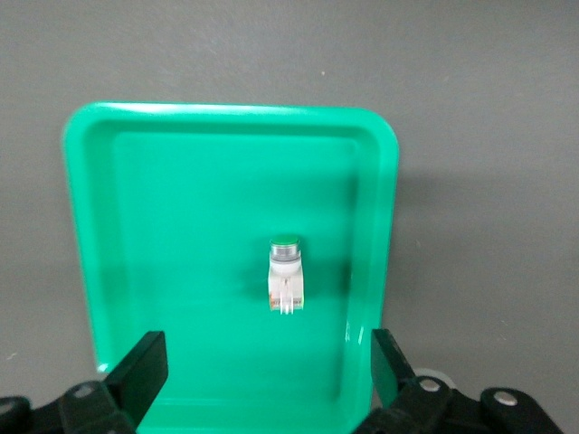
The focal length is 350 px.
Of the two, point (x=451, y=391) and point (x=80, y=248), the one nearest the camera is point (x=451, y=391).
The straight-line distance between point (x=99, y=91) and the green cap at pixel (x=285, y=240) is 0.199 metres.
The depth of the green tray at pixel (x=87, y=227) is 0.291 metres.
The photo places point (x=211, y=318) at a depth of 0.349 metres.
